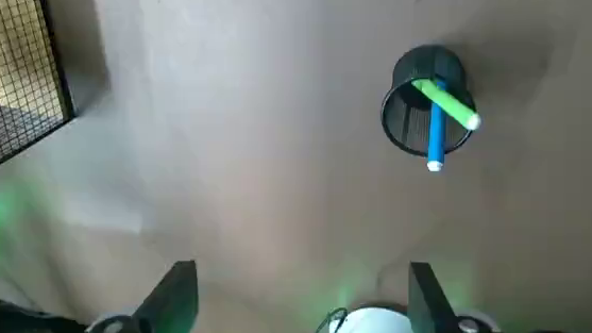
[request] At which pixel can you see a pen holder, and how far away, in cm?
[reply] [412, 118], 47.9 cm
